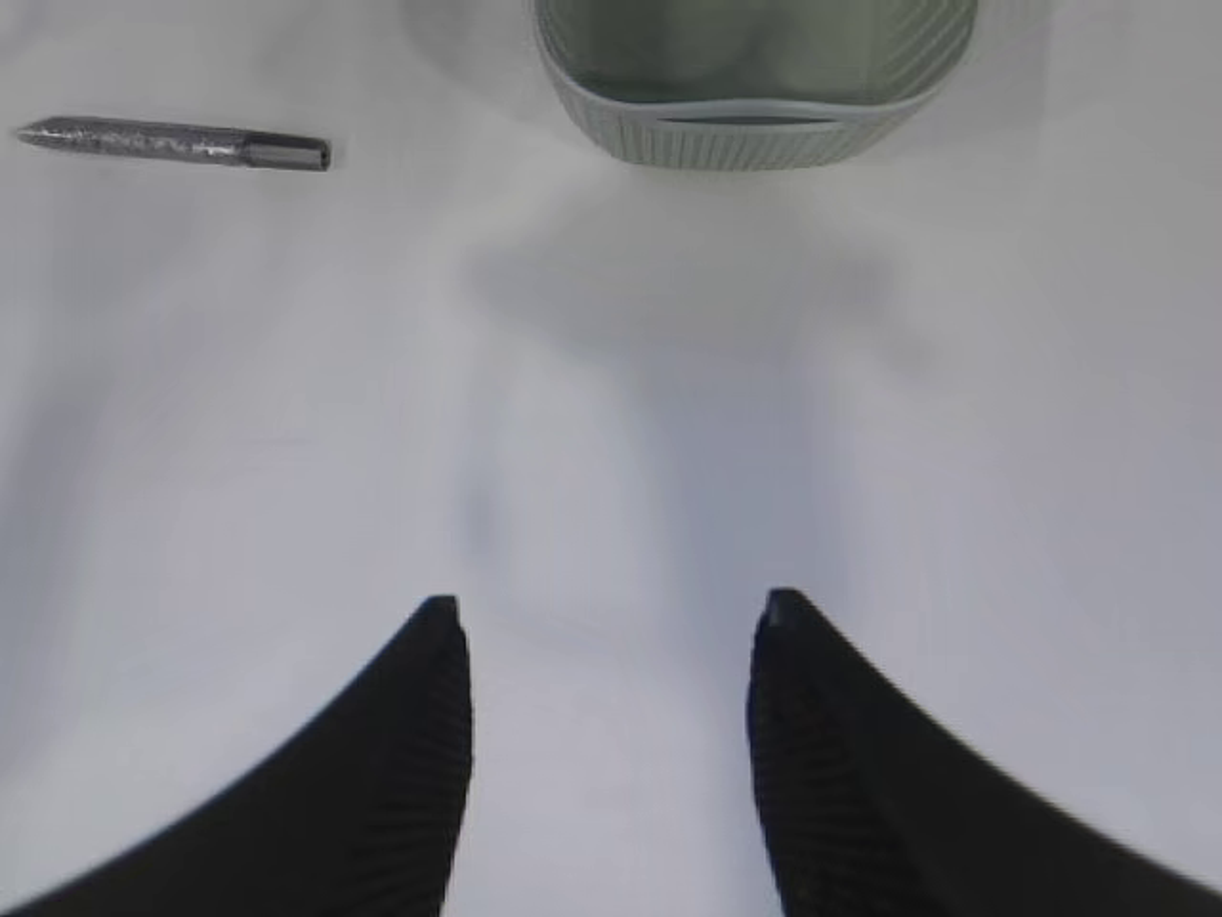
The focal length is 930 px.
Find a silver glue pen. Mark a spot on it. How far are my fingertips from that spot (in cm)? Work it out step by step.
Where the fingertips would meet: at (605, 617), depth ≈ 12.1 cm
Silver glue pen: at (172, 142), depth ≈ 39.5 cm
Forward = object depth − fingertip depth = 39.5 − 12.1 = 27.4 cm
Right of the fingertips ≈ -18.4 cm
Down from the fingertips ≈ -14.2 cm
Total distance = √(forward² + right² + down²) = √(27.4² + (-18.4)² + (-14.2)²) = 35.9 cm
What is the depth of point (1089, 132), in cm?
39.7
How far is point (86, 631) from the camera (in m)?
0.387
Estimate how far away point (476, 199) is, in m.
0.399
